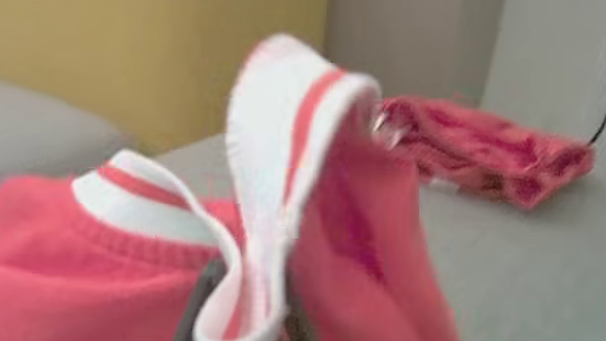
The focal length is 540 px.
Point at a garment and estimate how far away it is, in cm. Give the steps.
Location: (499, 161)
Endpoints: (470, 193), (493, 114)
Apparent span = √((493 - 470)² + (193 - 114)²) = 82 px
Actual span ≈ 5.8 cm
Distance from the camera = focal length · actual span / apparent span = 540 · 5.8 / 82 = 38.2 cm
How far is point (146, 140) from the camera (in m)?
0.71
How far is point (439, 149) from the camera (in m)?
0.38
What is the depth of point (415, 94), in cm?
80.3
